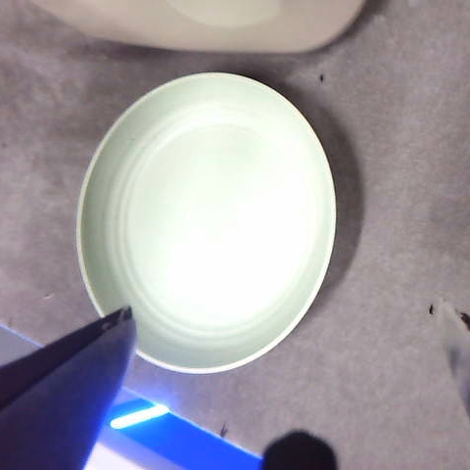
Query: How far laterally do the gripper fingers have to travel to be aligned with the plate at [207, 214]? Use centimeters.
Result: left 6.0
Query: Give me the range from the camera to the plate. Use centimeters. Digits only.
Result: 31.3
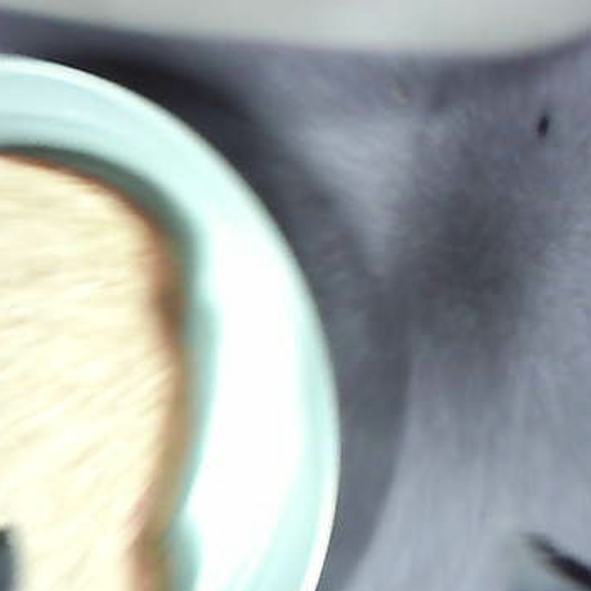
Query: How far laterally do the gripper fingers have to travel to be aligned with the plate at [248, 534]? Use centimeters.
Result: left 0.4
Query: Give me the range from the camera to the plate. Use centimeters. Digits only.
Result: 20.1
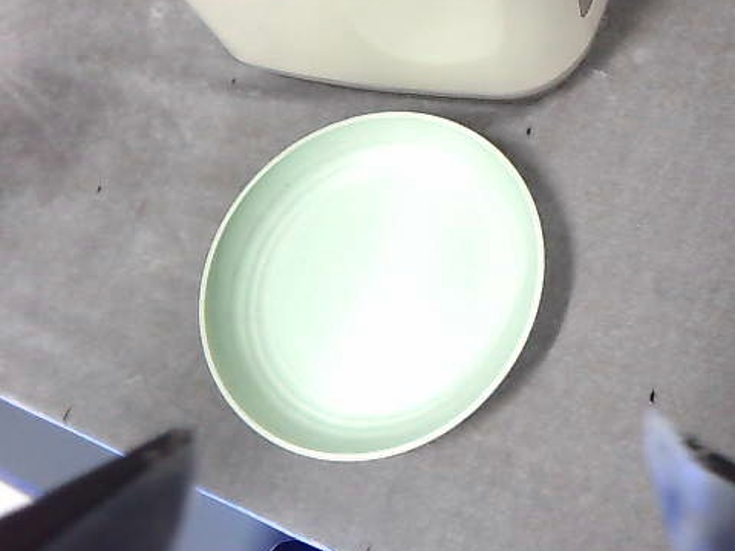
Query: How far laterally do the gripper fingers have to travel to be aligned with the plate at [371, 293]? Use centimeters.
Result: left 3.2
Query: Give me the range from the camera to the plate. Use centimeters. Digits only.
Result: 38.7
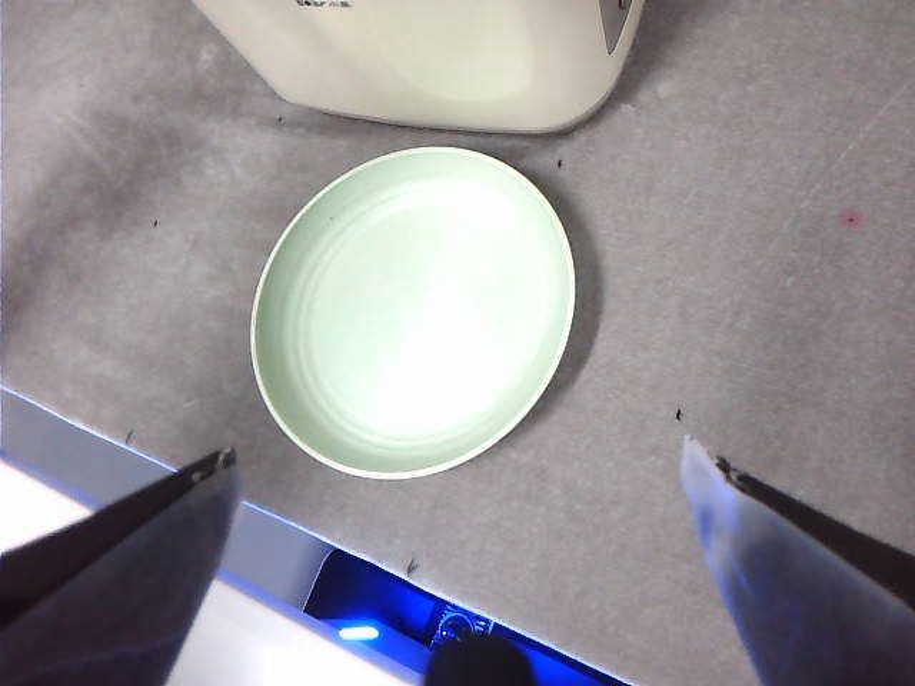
Query: How far laterally do the gripper fingers have to travel to be aligned with the plate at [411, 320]? Use centimeters.
Result: left 3.4
Query: Give me the range from the camera to the plate. Use centimeters. Digits only.
Result: 38.3
